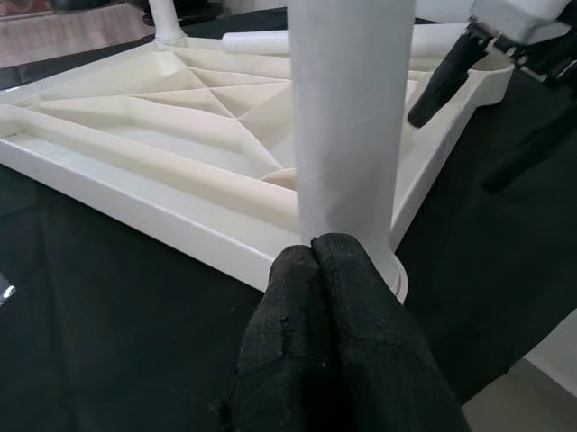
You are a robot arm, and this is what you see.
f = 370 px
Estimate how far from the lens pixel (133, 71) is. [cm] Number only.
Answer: 45.6
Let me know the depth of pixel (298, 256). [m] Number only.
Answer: 0.087
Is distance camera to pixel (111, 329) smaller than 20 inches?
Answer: Yes.
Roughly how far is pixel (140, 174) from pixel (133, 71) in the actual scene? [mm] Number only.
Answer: 234
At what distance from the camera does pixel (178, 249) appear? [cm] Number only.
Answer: 23.2
